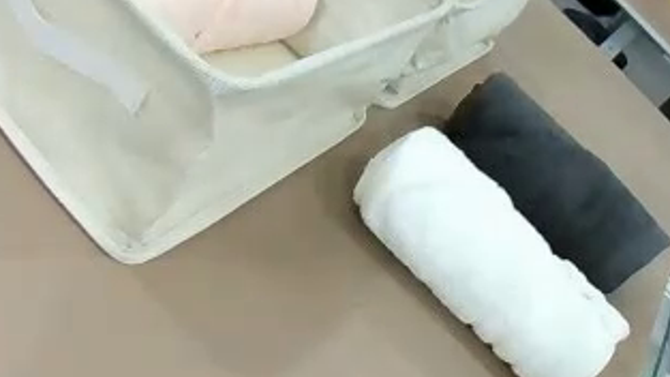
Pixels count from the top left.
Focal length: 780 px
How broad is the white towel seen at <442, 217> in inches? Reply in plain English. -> It measures about 3.1 inches.
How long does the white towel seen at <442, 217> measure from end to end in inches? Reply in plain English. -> About 8.1 inches.
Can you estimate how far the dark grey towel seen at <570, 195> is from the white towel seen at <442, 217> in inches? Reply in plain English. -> Roughly 7.0 inches.
